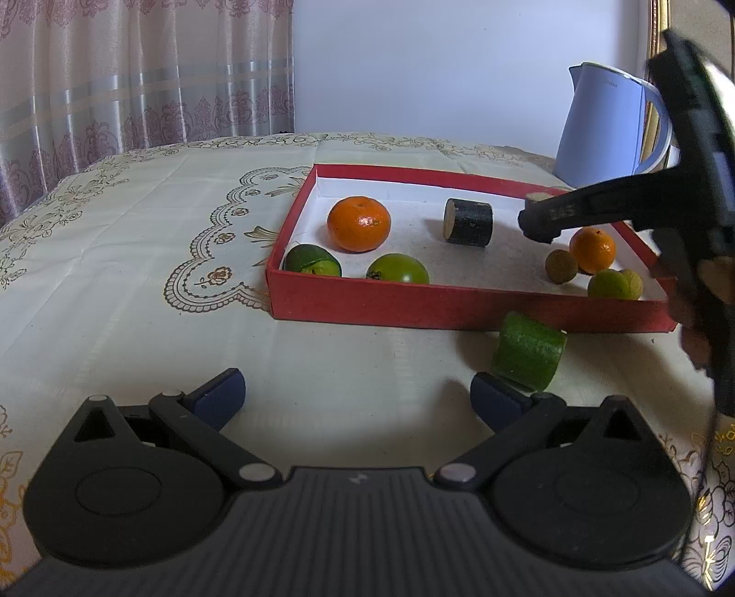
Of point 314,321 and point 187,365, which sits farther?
point 314,321

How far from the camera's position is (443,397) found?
0.153m

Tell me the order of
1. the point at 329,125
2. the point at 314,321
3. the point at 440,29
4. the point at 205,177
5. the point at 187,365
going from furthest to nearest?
1. the point at 329,125
2. the point at 440,29
3. the point at 205,177
4. the point at 314,321
5. the point at 187,365

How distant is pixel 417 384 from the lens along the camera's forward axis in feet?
0.524

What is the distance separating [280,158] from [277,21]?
984 millimetres

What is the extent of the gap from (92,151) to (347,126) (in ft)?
2.877

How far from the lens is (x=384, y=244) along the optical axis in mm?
260

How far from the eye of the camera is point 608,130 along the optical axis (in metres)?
0.396

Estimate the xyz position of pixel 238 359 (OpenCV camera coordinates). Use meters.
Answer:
(-0.062, 0.035, 0.165)

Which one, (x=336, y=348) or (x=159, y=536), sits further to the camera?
(x=336, y=348)

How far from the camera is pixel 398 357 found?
0.173m

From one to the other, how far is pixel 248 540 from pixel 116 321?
0.194 m

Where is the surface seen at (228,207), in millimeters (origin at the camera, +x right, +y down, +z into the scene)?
(-128, -83, 313)

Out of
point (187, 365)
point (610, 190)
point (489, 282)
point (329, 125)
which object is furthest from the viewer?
point (329, 125)

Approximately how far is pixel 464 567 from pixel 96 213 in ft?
1.440

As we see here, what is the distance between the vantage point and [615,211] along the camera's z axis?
0.128 meters

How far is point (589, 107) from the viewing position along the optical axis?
403 mm

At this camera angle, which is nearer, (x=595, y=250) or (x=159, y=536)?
(x=159, y=536)

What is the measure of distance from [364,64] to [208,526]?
127.6cm

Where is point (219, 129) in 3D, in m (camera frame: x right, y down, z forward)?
(-0.455, -0.528, 0.959)

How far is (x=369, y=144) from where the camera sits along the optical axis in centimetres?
52.0

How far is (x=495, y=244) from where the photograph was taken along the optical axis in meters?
0.274

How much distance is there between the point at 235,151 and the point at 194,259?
0.316 metres
